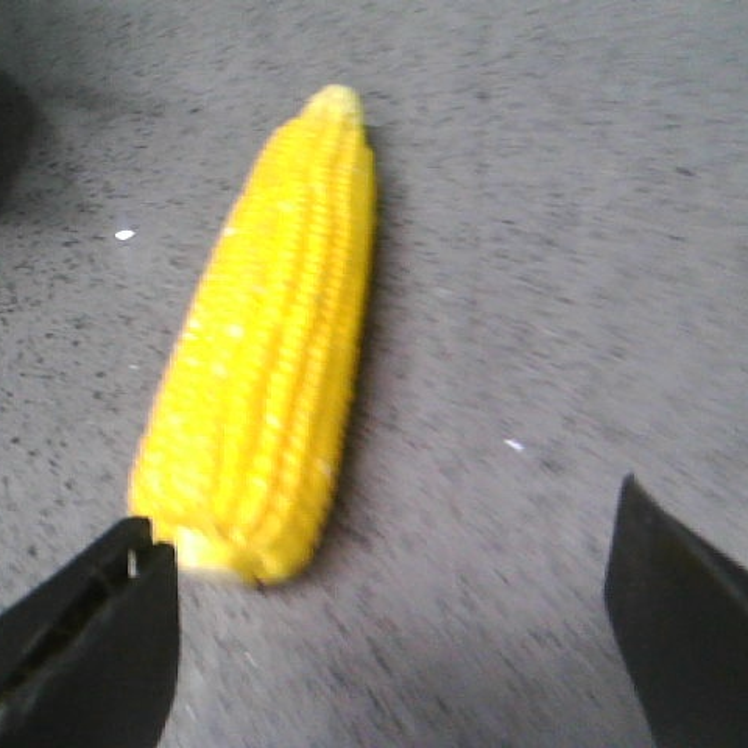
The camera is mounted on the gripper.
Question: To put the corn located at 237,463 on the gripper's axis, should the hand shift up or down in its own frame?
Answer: Down.

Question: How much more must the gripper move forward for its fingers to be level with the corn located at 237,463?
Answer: 6.9 cm.

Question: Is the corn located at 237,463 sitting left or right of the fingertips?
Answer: Left.

